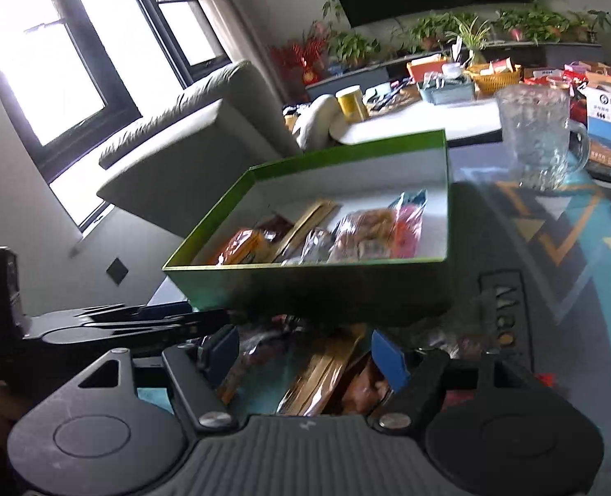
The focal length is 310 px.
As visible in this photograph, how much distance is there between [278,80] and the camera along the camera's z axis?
2.242 meters

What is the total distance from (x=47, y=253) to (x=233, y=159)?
0.821 meters

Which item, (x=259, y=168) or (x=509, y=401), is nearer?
(x=509, y=401)

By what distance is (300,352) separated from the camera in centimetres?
22.5

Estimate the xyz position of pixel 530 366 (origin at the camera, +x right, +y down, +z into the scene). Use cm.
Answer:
(14.3, 7.3, 14.4)

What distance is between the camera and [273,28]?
2085mm

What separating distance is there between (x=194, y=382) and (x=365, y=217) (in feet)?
0.741

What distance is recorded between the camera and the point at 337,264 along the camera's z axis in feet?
0.626

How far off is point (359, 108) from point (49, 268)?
123.1cm

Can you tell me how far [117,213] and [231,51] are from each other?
5.305 ft

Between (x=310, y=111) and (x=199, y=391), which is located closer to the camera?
(x=199, y=391)

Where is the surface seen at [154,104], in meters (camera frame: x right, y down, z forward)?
(-0.890, -0.854, 1.507)

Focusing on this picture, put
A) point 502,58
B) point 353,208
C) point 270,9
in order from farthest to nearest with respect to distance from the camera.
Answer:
point 270,9, point 502,58, point 353,208

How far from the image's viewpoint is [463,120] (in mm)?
670

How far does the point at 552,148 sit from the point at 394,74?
2.195m

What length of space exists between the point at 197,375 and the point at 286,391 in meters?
0.147

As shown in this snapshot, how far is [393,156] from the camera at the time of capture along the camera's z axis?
13.14 inches

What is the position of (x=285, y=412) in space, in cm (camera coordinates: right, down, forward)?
(-1.3, 10.8, 18.1)

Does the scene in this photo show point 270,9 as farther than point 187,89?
Yes

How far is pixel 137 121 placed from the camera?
0.724 m

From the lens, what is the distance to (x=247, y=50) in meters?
1.978

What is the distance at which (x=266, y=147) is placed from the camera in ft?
2.321

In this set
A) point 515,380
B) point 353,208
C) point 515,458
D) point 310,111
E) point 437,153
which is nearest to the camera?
point 515,458
